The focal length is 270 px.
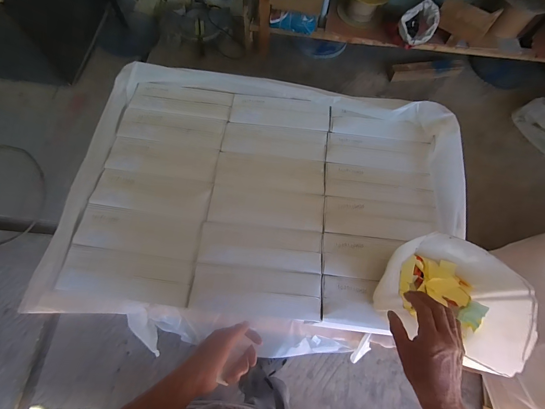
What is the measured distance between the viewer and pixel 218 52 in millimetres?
1955

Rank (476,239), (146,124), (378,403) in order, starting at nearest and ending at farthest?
(146,124), (378,403), (476,239)

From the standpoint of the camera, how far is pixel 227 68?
195.6 cm

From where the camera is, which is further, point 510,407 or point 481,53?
point 481,53

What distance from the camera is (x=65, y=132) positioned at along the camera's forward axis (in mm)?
1779

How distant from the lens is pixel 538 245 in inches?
42.32

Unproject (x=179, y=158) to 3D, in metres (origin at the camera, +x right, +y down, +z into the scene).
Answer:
(-0.271, -0.135, 0.781)

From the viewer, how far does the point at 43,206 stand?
5.223ft

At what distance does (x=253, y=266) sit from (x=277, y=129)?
429 millimetres

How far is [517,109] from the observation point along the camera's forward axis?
1.98m

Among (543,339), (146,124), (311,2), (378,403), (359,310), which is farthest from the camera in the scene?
(311,2)

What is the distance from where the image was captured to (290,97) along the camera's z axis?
0.86 m

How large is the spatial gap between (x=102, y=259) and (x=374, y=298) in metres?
0.70

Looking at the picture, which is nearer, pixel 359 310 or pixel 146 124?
pixel 359 310

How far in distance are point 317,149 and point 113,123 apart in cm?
61.9

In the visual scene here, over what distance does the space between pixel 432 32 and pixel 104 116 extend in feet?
6.13

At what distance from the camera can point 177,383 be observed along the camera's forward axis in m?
0.41

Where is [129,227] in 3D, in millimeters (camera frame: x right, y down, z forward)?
(-393, 63, 739)

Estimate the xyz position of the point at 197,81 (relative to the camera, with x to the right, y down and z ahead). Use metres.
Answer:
(-0.245, -0.403, 0.882)

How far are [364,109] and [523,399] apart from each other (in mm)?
1240

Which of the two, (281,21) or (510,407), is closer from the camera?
(510,407)

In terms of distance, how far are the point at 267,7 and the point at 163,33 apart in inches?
31.64

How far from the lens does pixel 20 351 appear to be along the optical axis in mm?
1291
